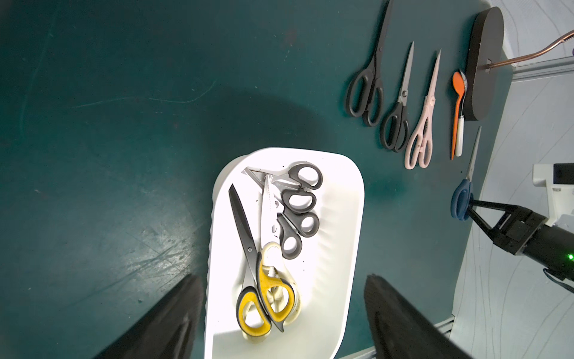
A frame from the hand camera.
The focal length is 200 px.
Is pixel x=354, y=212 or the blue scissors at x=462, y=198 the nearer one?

pixel x=354, y=212

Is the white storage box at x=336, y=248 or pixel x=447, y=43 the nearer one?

the white storage box at x=336, y=248

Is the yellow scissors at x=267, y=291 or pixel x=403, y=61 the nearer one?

the yellow scissors at x=267, y=291

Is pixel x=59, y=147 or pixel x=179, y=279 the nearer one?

pixel x=59, y=147

